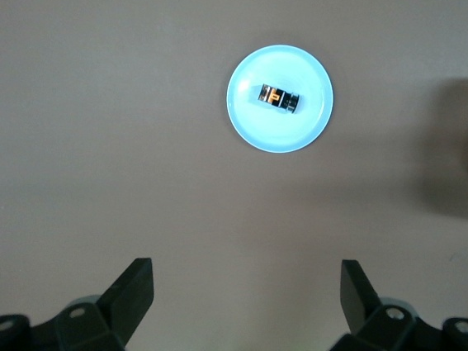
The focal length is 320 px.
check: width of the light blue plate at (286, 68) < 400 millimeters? Yes
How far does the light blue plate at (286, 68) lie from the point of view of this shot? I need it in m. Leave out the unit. 0.563
